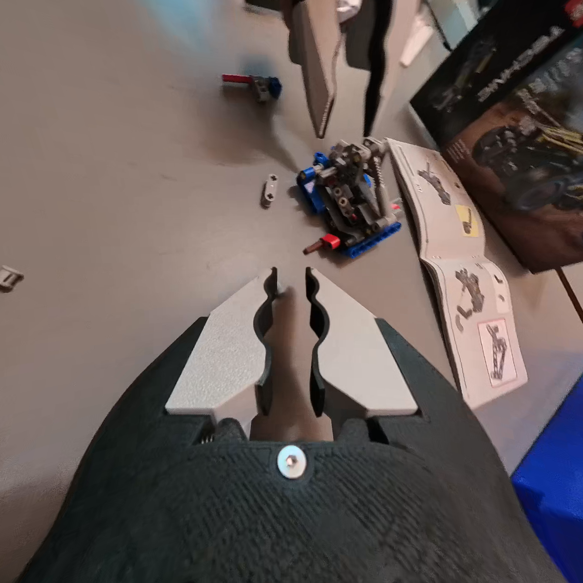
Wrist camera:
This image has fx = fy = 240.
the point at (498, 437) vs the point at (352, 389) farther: the point at (498, 437)
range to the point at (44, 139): 5.1 in
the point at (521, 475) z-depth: 7.8 in
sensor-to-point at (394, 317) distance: 7.8 in
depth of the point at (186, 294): 5.5 in
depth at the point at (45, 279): 4.6 in
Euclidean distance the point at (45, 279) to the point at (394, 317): 8.6 in
